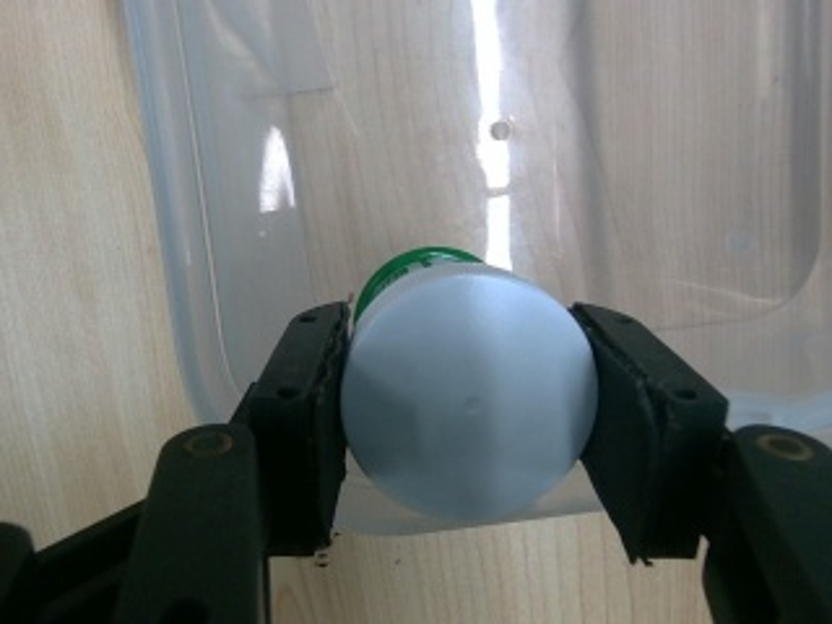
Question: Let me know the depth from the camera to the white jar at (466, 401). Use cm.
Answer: 8.6 cm

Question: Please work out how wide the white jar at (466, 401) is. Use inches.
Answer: 1.5 in

